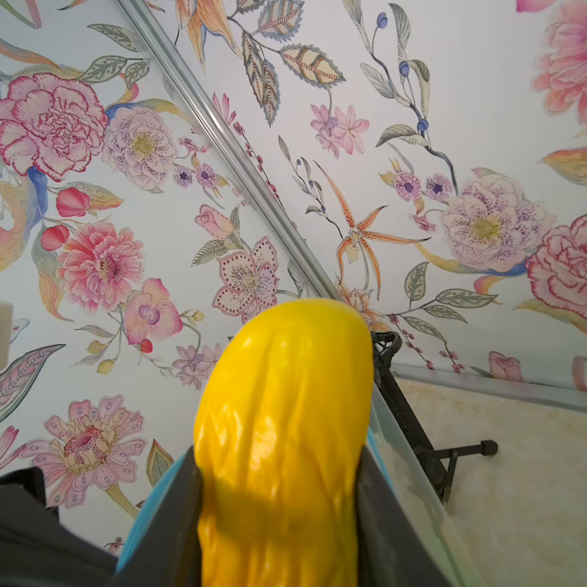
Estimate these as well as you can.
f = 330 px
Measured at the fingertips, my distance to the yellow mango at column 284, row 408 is 3 centimeters.
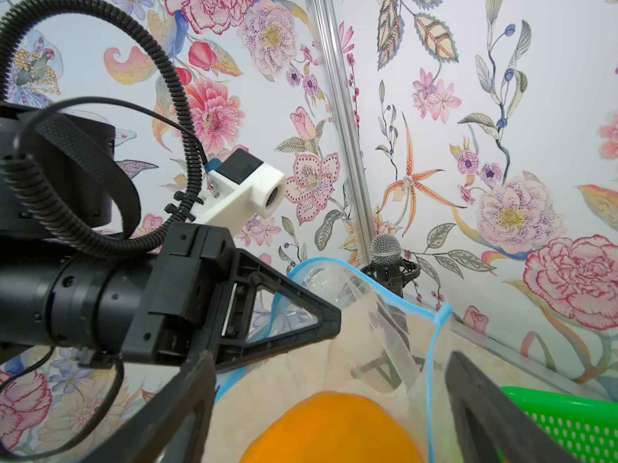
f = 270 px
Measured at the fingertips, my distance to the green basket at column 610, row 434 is 35 centimeters.
